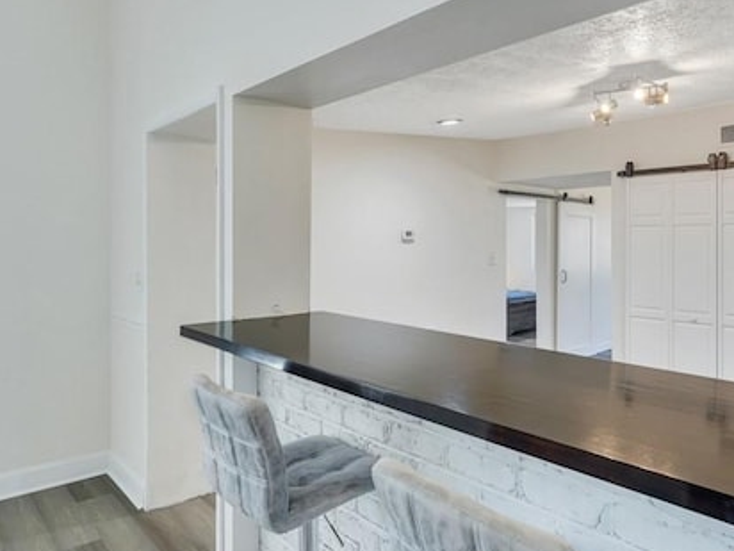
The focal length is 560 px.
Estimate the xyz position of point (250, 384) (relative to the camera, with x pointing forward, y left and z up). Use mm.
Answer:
(2320, 459, -431)

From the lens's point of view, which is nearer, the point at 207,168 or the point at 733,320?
the point at 207,168

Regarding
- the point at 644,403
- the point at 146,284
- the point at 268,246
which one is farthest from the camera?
the point at 146,284

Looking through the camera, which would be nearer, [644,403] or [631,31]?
[644,403]

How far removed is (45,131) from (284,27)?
2.29 metres

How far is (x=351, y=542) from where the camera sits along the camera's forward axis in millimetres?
1890

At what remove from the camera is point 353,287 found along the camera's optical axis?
5138 mm

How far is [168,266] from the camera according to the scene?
3201 millimetres

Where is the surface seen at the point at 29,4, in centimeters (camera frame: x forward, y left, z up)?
(342, 199, 161)

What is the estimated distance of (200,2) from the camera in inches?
100

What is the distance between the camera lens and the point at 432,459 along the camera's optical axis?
5.01 ft

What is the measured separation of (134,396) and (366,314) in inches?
90.9

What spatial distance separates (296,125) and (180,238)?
1.21 m

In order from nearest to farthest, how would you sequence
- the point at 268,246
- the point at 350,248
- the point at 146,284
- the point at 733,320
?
the point at 268,246
the point at 146,284
the point at 733,320
the point at 350,248

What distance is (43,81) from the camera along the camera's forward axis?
3.48 metres

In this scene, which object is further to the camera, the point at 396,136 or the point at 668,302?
the point at 396,136

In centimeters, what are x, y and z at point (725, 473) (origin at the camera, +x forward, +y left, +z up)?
(74, -49, -27)

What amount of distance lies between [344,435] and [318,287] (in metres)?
3.10

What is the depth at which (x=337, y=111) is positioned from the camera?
4.32 m

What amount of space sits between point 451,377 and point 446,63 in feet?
3.30

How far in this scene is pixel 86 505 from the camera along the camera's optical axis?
332 centimetres

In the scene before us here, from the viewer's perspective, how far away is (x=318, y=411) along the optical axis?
2.03 meters

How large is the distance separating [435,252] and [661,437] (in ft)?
15.7
